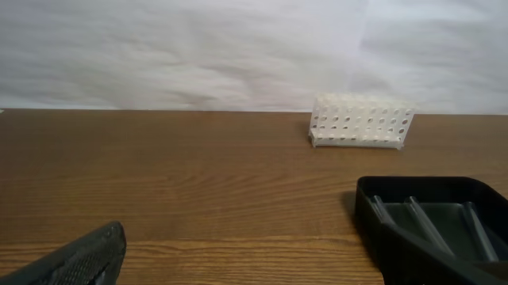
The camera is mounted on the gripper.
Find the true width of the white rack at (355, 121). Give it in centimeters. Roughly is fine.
~9 centimeters.
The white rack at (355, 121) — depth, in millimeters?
~473 millimeters.
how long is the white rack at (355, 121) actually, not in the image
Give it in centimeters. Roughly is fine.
~18 centimeters.
